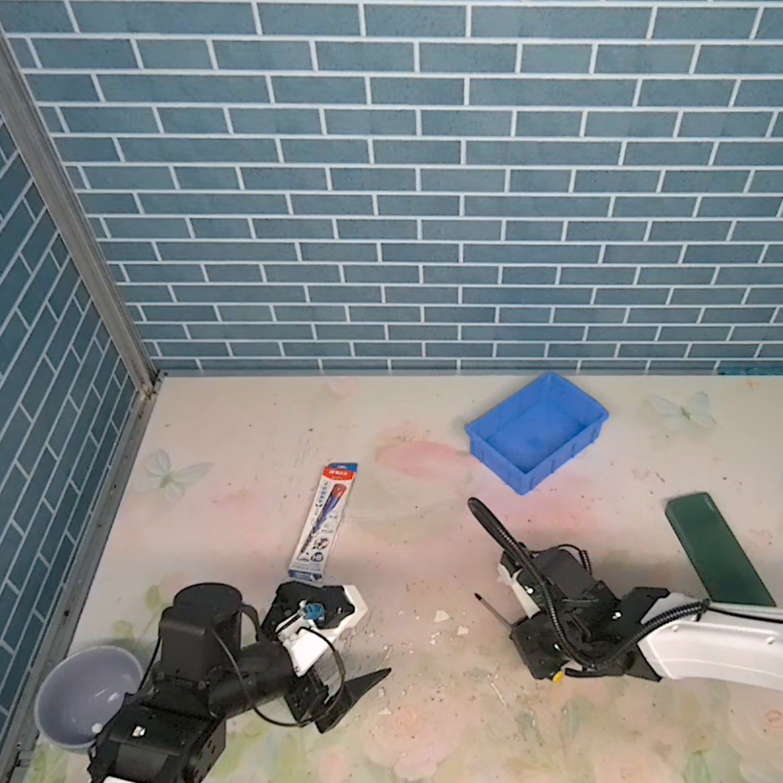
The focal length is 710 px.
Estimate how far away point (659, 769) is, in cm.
83.1
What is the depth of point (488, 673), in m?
0.898
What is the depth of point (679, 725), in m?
0.866
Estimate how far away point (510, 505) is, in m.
1.067
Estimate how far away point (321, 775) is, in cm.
82.6
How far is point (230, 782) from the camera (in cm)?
82.1
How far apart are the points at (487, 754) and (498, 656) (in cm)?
12.1
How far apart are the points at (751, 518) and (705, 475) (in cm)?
9.4
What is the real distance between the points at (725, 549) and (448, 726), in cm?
46.0
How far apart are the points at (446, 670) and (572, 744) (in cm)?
17.8
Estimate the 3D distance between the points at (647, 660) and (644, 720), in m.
0.270
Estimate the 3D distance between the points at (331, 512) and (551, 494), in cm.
33.3
